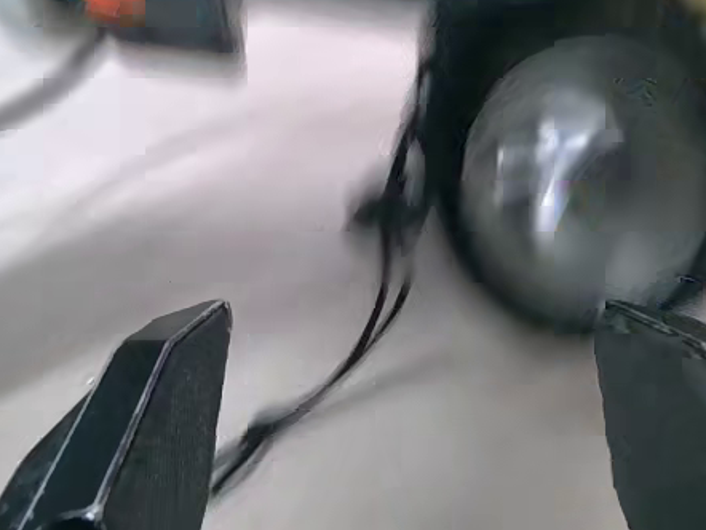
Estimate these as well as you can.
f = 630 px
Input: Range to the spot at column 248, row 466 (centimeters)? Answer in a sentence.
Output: In this image, the depth of the spot at column 248, row 466 is roughly 14.1 cm.
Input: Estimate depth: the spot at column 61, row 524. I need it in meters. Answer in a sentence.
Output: Seen from the camera, the spot at column 61, row 524 lies at a depth of 0.056 m.
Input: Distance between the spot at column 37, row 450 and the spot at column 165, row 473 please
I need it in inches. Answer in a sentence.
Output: The estimated distance from the spot at column 165, row 473 to the spot at column 37, row 450 is 0.5 in.
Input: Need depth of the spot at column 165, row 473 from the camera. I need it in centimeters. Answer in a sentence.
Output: The estimated depth of the spot at column 165, row 473 from the camera is 7.0 cm.
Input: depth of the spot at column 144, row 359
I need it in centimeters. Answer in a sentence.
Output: The depth of the spot at column 144, row 359 is 7.3 cm.
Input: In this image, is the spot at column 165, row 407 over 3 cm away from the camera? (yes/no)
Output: yes
